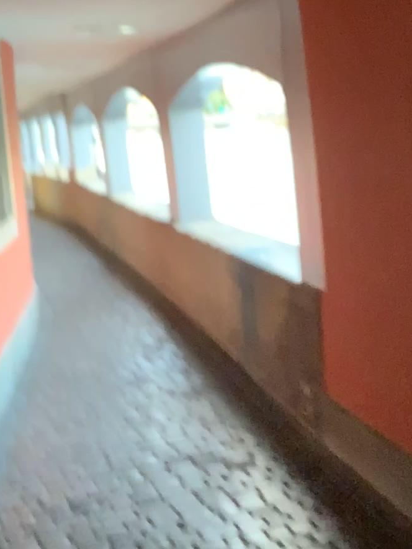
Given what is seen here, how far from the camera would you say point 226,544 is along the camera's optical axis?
338cm

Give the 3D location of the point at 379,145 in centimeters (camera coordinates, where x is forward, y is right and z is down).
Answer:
(330, 58, -43)

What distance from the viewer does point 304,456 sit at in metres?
4.18

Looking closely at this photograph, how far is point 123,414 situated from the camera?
4948 millimetres

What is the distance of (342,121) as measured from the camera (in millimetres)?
3611

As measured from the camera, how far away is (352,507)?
357 cm

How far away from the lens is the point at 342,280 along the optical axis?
382 cm

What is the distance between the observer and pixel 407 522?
3.35 meters

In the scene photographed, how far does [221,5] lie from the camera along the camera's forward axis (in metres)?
4.44

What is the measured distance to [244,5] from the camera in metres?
4.49
